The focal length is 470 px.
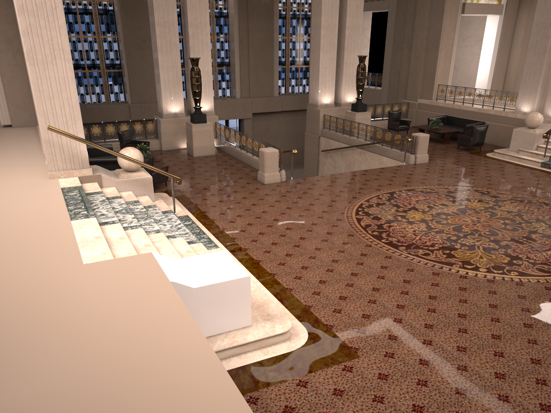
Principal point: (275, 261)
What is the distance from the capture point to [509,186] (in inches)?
461

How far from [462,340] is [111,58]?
20.0 meters

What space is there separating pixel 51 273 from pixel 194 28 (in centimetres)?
1206

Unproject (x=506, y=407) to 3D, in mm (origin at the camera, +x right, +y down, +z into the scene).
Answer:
(2257, 1434, 4640)

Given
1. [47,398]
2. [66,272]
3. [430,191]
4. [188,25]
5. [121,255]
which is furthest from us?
[188,25]

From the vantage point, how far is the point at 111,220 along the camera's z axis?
7.03m

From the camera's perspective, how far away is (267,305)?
6.12 meters

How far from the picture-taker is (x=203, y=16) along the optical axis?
14.7m

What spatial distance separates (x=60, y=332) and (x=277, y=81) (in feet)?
71.7

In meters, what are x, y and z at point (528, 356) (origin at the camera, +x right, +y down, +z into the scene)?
(2.88, 1.09, 5.39)

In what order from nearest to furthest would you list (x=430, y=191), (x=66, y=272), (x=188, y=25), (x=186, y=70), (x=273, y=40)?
(x=66, y=272) → (x=430, y=191) → (x=188, y=25) → (x=186, y=70) → (x=273, y=40)

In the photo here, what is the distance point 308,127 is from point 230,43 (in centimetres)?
739

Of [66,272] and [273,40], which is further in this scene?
[273,40]

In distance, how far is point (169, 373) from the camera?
3.58 meters

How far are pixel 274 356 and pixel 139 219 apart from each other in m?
3.73

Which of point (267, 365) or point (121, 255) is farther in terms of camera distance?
point (121, 255)

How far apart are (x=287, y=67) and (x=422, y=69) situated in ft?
25.2

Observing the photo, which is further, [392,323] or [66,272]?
[392,323]

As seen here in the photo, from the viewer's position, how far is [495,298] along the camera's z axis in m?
6.61

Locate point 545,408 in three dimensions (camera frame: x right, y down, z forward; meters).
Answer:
(2.64, 1.44, 4.63)

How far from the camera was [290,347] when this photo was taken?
5.53 meters

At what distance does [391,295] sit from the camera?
6673 mm

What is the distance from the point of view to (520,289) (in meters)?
6.86
